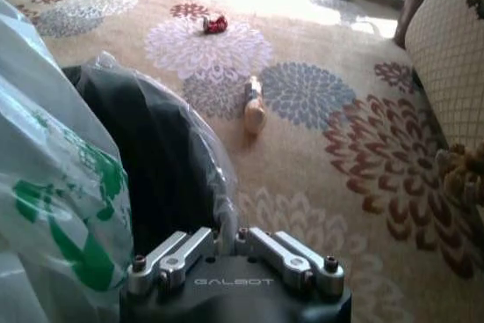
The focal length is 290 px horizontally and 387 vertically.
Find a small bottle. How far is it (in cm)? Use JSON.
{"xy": [255, 112], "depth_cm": 83.6}
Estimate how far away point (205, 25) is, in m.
1.336
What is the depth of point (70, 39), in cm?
122.9
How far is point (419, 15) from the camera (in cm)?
108.1
